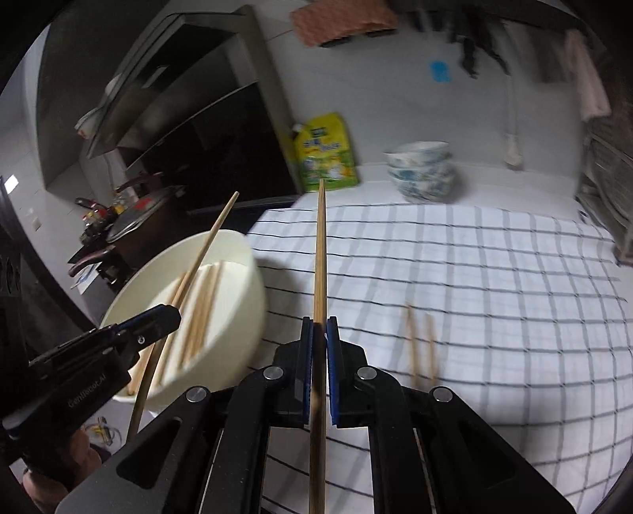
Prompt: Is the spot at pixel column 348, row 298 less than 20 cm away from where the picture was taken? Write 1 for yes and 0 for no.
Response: 0

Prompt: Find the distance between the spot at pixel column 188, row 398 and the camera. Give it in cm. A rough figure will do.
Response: 6 cm

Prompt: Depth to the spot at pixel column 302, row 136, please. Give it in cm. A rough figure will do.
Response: 50 cm

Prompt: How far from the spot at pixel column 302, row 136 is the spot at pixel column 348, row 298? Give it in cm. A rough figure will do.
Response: 41 cm

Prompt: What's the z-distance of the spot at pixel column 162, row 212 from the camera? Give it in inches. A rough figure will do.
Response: 15 in

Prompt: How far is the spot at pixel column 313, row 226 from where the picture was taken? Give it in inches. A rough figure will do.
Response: 17 in

